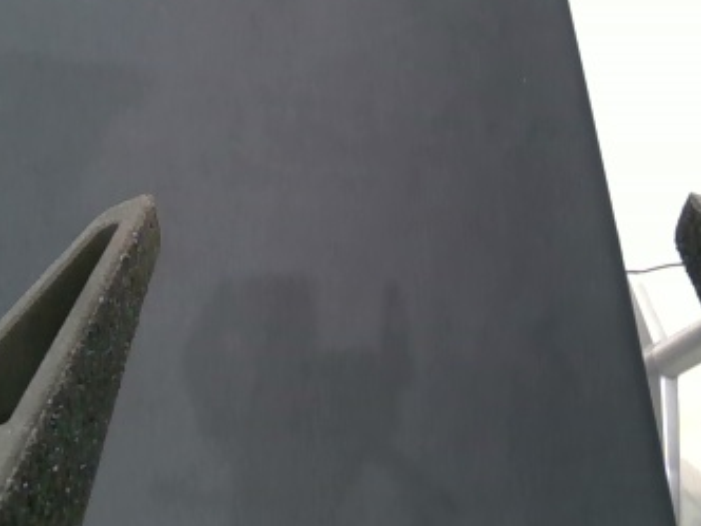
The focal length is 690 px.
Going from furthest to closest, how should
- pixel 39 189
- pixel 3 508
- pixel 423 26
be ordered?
pixel 423 26
pixel 39 189
pixel 3 508

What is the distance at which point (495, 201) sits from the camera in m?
0.47

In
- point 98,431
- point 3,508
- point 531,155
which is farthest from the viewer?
point 531,155

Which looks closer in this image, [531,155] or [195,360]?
[195,360]

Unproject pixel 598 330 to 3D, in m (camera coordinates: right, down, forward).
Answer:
(0.160, 0.043, 0.440)

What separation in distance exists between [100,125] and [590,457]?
367 mm

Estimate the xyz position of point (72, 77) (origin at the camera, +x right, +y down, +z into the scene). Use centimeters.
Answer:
(-18.6, -12.5, 45.6)

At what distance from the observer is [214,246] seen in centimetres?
41.9

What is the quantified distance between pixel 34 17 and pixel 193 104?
0.13m

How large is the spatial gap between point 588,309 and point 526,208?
0.265 ft

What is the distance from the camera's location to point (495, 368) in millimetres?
416

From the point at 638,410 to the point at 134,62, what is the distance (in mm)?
402

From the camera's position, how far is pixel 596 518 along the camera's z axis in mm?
387

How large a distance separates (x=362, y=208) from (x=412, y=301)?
71 mm

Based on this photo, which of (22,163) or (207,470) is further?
(22,163)

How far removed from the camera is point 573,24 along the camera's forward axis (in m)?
0.57

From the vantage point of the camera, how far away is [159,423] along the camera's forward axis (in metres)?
0.37

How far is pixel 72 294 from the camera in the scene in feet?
0.33

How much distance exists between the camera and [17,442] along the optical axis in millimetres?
75

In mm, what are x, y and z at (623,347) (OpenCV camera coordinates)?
(175, 54, 438)

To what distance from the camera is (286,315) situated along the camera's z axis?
0.41 meters

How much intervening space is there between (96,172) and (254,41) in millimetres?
154

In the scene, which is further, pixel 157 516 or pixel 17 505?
pixel 157 516
